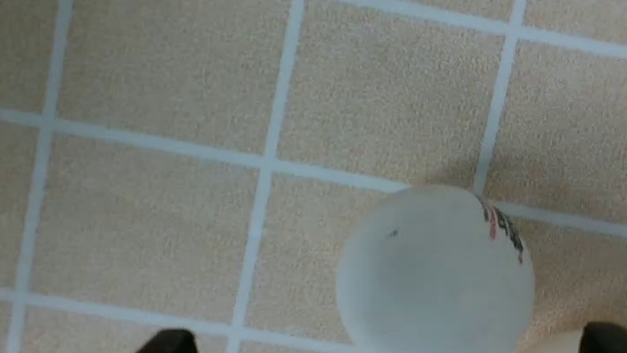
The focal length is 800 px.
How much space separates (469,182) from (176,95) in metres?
0.067

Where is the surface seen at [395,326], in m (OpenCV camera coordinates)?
(0.015, 0.028, 0.148)

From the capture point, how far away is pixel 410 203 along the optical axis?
0.152 meters

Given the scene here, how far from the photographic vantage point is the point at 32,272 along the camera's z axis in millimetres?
182

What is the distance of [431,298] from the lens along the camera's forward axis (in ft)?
0.472

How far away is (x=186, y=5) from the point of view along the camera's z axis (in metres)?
0.173

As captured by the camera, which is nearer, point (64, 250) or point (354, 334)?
point (354, 334)

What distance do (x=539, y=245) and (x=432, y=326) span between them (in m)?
0.048

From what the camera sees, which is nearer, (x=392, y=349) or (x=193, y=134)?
(x=392, y=349)

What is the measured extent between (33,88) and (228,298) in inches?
2.43

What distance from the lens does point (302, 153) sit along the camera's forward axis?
6.98 inches

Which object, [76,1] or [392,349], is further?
[76,1]

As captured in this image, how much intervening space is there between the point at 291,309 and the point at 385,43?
2.49 inches

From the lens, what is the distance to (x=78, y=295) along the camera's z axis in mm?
182

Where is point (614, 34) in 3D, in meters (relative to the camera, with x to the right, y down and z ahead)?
(0.066, -0.031, 0.173)

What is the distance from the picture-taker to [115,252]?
181 mm

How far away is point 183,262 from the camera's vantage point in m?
0.181

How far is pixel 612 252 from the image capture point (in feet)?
0.592

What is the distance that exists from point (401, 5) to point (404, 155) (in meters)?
0.033

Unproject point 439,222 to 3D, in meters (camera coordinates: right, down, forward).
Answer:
(0.023, 0.009, 0.147)
